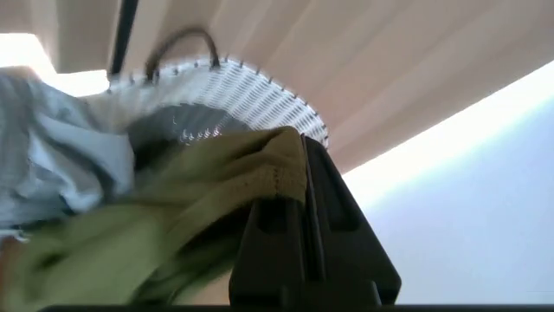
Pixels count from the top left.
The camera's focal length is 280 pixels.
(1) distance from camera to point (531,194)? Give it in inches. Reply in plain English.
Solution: The camera is separated from point (531,194) by 24.3 in.
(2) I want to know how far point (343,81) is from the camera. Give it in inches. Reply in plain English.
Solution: The depth of point (343,81) is 29.6 in.
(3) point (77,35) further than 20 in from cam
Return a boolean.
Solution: True
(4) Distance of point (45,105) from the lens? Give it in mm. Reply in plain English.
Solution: The z-distance from the camera to point (45,105) is 259 mm.
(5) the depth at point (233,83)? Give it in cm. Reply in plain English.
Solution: Measured from the camera, point (233,83) is 59.5 cm away.
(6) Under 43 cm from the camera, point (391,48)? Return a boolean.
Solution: False
